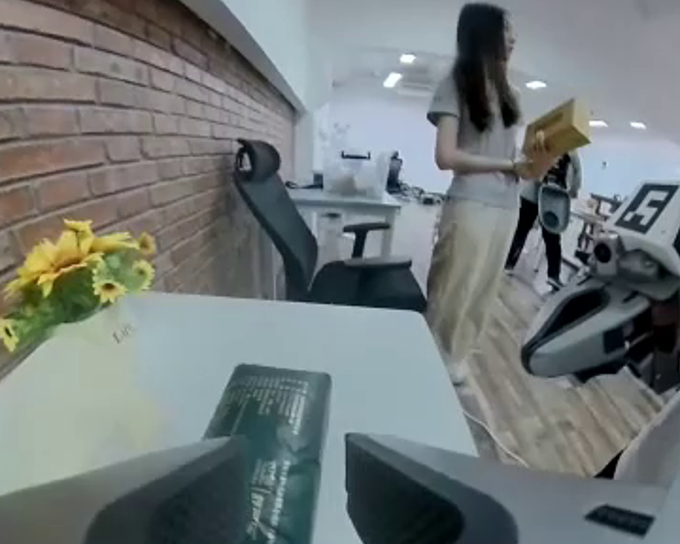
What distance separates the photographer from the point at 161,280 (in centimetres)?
65.0

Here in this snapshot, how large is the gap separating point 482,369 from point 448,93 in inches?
52.72

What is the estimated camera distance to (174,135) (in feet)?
2.21

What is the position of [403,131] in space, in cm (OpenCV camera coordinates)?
(105.0, -228.5, 444.2)

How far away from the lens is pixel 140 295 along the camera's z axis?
1.479 feet

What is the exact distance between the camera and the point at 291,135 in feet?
8.27

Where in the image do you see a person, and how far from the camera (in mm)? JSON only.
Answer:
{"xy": [478, 174], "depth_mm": 998}

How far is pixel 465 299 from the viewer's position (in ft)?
3.70

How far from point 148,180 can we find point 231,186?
0.57 meters

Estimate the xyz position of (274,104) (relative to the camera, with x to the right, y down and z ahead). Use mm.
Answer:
(-419, -1156, 1793)

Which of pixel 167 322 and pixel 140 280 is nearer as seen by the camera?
pixel 140 280

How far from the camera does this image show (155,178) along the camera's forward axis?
23.82 inches

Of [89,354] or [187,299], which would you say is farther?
[187,299]

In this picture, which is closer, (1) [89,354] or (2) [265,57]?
(1) [89,354]

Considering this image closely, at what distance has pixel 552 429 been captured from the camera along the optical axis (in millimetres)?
1075

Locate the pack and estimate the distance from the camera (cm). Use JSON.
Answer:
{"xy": [272, 458], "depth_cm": 13.9}

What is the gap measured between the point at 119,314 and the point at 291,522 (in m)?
0.33

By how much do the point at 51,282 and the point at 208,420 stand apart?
0.22 m

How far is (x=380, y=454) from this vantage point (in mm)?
86
